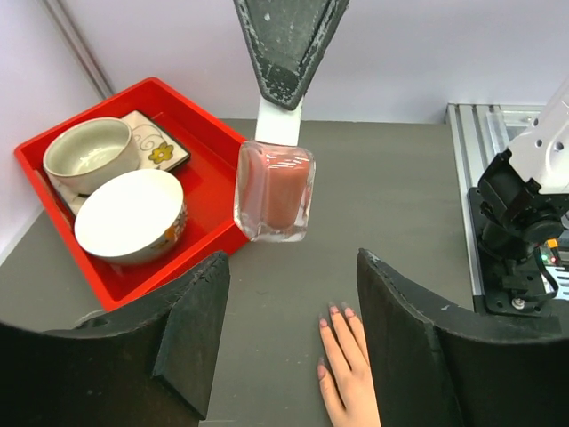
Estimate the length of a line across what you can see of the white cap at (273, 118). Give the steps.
Actual span ≈ 1.5 cm
Edges: (258, 116), (299, 122)
Span in the image = √((299 − 258)² + (122 − 116)²) = 41 px
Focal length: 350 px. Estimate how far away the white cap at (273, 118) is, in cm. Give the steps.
Depth = focal length × actual span / span in the image = 350 × 1.5 / 41 = 12.8 cm
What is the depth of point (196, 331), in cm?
10.2
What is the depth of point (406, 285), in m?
0.105
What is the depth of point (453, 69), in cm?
60.3
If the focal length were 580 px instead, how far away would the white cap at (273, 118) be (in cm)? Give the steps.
Depth = focal length × actual span / span in the image = 580 × 1.5 / 41 = 21.2 cm
